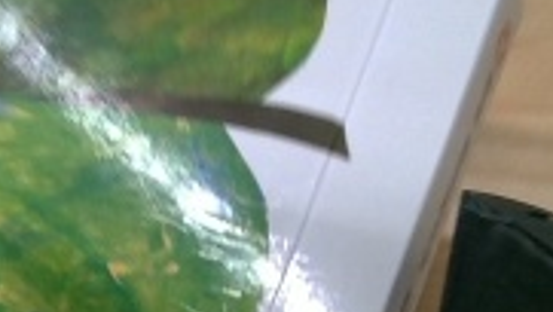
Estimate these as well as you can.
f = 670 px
depth reading for the cover located at (84,148) ... 11.0 cm
the surface at (65,218) observed depth ... 10.7 cm
the surface at (300,292)/the surface at (511,139) farther from lens ... the surface at (511,139)
